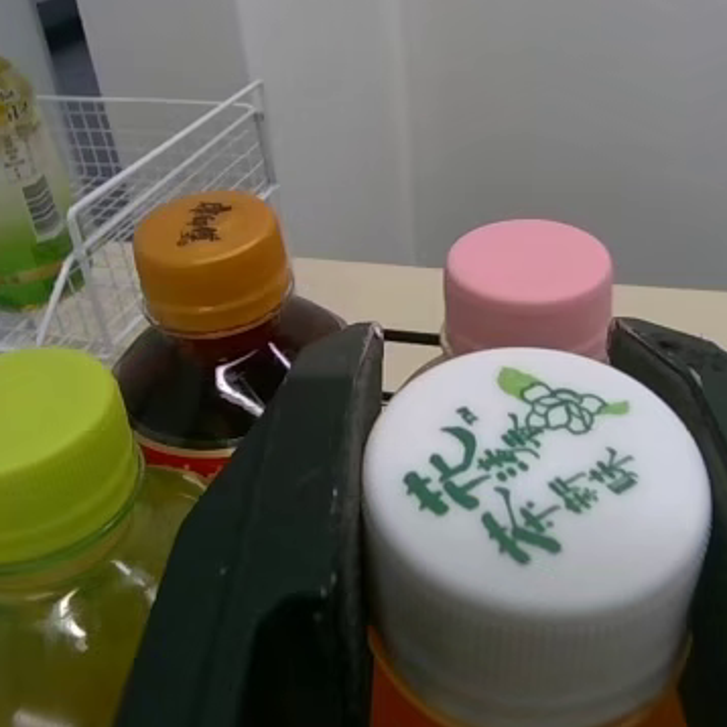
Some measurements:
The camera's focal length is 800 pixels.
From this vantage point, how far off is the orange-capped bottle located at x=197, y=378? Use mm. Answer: roughly 168 millimeters
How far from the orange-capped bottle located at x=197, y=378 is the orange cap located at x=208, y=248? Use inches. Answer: roughly 1.1 inches
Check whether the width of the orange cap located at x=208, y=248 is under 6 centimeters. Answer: yes
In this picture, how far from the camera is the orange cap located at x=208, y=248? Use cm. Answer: roughly 16.1 centimeters
